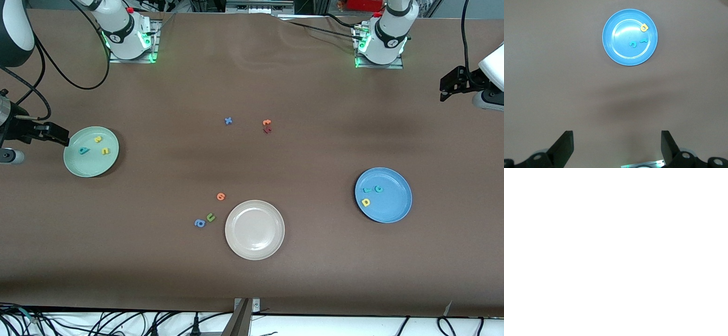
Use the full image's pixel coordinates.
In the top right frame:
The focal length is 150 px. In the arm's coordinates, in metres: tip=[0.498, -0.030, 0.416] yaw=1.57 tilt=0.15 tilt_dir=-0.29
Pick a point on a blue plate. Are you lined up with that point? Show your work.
Blue plate: pixel (622, 41)
Going straight down, the gripper lands at: (629, 68)
Error right in the image ~ -0.022 m
Error up in the image ~ 0.102 m
Image right, in the arm's axes = (cos(yaw), sin(yaw)) = (cos(1.57), sin(1.57)) = (0.001, 1.000)
Image up, in the arm's axes = (-sin(yaw), cos(yaw)) = (-1.000, 0.001)
Move = error right * image right + error up * image up = -0.022 * (0.001, 1.000) + 0.102 * (-1.000, 0.001) = (-0.102, -0.022) m
Target = tip + move = (0.498, -0.030) + (-0.102, -0.022) = (0.396, -0.052) m
Length of the move = sqrt((-0.102)**2 + (-0.022)**2) = 0.104 m
Lined up (within 0.02 m)? 0.104 >= 0.02, so no
